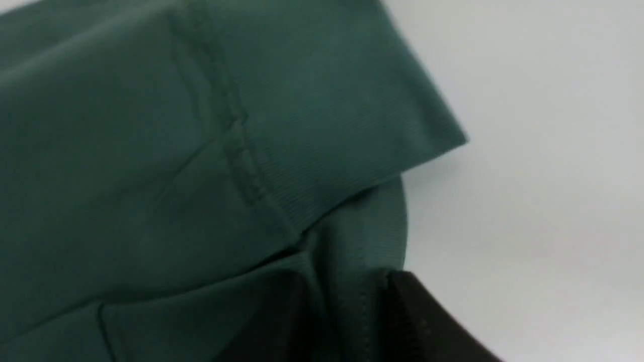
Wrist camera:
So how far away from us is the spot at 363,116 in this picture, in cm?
11.5

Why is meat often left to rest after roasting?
Resting helps the meat keep more of its juices when it is cut.

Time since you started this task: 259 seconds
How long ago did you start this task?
259 seconds

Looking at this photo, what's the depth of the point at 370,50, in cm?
12.0

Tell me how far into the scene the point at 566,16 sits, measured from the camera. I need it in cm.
12.7

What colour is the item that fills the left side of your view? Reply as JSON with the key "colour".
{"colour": "dark green"}

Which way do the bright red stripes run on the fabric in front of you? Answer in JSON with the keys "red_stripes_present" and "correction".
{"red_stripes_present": false, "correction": "The fabric is plain dark green, with seams but no red stripes."}

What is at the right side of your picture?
A plain, pale surface

